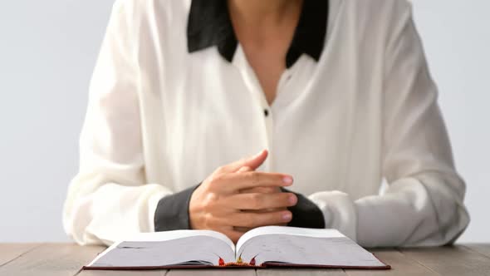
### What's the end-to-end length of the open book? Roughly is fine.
0.3 m

